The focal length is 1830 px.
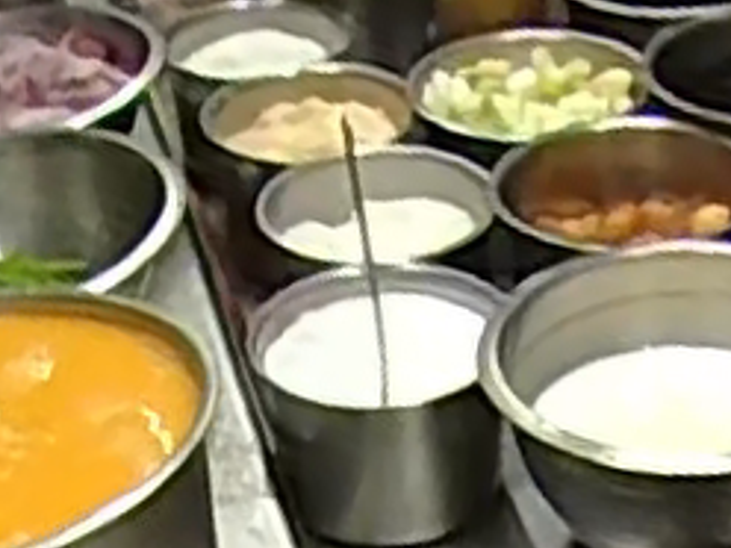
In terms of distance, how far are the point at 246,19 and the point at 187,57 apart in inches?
2.10

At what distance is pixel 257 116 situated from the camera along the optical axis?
1062 mm

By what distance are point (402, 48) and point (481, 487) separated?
0.477m

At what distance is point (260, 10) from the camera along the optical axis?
3.831ft

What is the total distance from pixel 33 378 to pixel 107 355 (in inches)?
1.11

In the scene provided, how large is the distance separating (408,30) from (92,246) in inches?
15.52

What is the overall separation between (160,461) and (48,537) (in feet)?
0.168

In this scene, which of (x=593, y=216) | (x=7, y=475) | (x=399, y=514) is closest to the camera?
(x=7, y=475)

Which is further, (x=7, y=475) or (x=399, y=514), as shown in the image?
(x=399, y=514)

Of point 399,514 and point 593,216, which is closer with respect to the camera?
point 399,514

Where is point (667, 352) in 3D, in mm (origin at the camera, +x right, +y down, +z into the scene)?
(141, 36, 846)

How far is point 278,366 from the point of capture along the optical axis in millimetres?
883

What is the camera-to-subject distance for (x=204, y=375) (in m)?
0.673

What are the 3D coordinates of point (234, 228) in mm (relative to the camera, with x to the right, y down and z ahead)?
(-76, -27, 1075)

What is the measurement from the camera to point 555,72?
1072 millimetres

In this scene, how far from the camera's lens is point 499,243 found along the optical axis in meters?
0.899

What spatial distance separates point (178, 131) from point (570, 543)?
0.435 meters

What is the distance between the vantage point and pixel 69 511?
0.631 metres

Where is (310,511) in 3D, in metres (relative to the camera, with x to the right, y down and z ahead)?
(-0.024, 0.107, 0.827)

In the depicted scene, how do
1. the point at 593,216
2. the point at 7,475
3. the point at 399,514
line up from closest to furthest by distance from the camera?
1. the point at 7,475
2. the point at 399,514
3. the point at 593,216

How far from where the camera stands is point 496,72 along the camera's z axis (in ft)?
3.541

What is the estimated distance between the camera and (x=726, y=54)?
1059 mm
